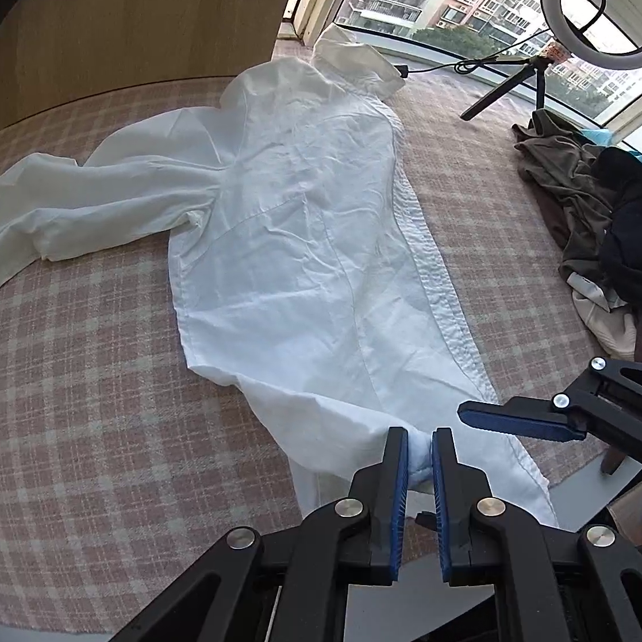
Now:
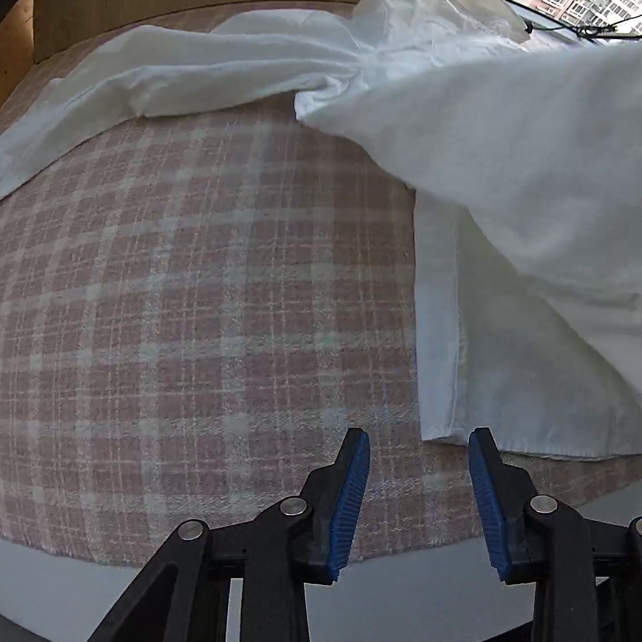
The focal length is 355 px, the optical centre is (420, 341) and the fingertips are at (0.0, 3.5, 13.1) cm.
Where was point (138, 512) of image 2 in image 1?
[128, 594]
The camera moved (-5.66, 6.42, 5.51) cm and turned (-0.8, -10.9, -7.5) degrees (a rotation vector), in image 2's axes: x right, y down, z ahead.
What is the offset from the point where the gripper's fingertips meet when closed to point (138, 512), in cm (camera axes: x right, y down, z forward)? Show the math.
In image 1: (128, 594)
Lens distortion: too large to triangulate
Depth ≈ 12.1 cm
Right of the camera ≈ -14.4 cm
Down from the camera ≈ 8.7 cm
From the fingertips = (right, down, depth) - fingertips = (-14.4, 8.7, 12.1) - (0.0, 3.5, 13.1) = (-14.4, 5.2, -1.0) cm
If I closed now, would that point be between the fingertips? no
